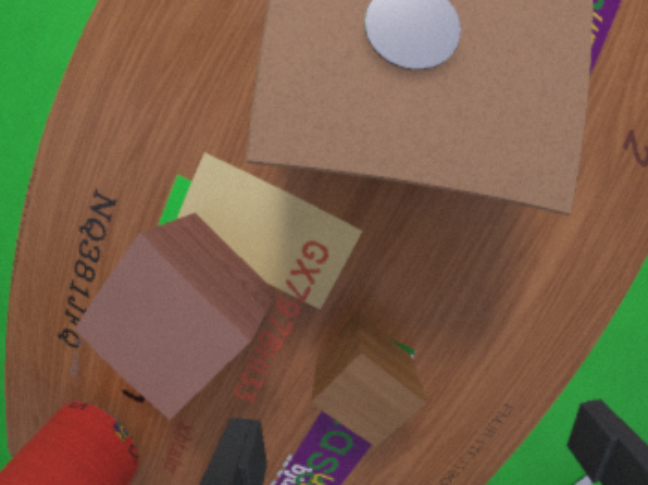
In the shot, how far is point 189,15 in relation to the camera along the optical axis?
0.533 ft

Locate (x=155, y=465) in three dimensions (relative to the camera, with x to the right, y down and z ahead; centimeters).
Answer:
(-11.4, 14.3, 21.4)

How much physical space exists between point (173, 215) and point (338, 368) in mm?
105

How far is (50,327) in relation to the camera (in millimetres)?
199

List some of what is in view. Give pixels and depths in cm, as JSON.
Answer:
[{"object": "box", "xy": [445, 111], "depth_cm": 9.7}, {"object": "block", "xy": [366, 381], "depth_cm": 14.7}, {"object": "coin", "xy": [412, 26], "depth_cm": 9.1}]

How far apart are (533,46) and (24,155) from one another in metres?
0.245

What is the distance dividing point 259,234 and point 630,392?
0.810 ft

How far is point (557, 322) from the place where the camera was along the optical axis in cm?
18.1

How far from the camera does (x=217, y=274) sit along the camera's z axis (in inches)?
5.96

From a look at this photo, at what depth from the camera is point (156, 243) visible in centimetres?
13.2

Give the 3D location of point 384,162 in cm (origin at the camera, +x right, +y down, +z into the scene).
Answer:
(1.6, -2.1, 10.1)

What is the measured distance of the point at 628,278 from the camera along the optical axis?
0.570 feet

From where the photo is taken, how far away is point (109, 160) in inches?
7.00

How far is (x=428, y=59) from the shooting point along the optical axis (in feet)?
0.305

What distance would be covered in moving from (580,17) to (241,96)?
0.138 m
